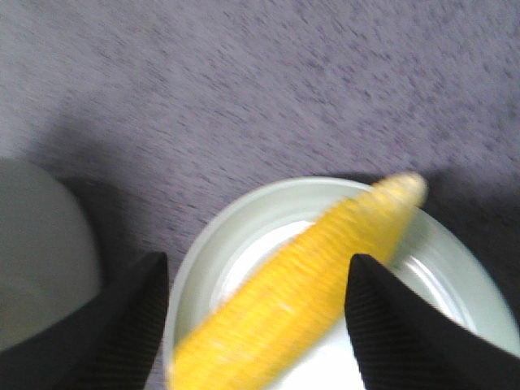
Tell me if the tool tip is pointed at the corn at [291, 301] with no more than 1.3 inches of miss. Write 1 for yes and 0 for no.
0
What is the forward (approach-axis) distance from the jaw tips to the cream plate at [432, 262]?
2.9 inches in the pointing direction.
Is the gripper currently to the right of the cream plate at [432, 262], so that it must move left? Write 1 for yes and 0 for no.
0
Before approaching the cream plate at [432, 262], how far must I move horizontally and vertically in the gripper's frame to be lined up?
You'd move 3.5 inches to the right and 1.6 inches down.
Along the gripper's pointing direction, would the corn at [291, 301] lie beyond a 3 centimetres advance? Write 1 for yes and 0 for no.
1
